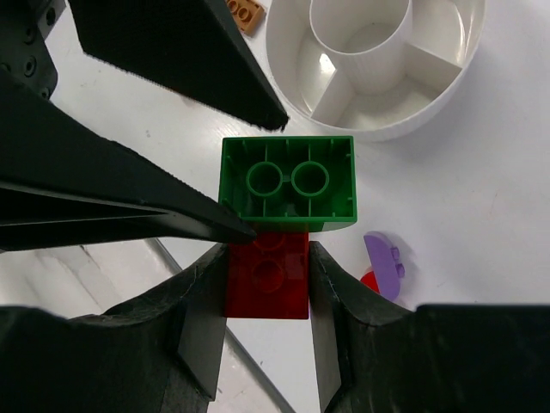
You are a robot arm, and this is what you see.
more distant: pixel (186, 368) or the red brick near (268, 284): the red brick near (268, 284)
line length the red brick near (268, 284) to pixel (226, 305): 17 millimetres
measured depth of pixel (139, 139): 423 millimetres
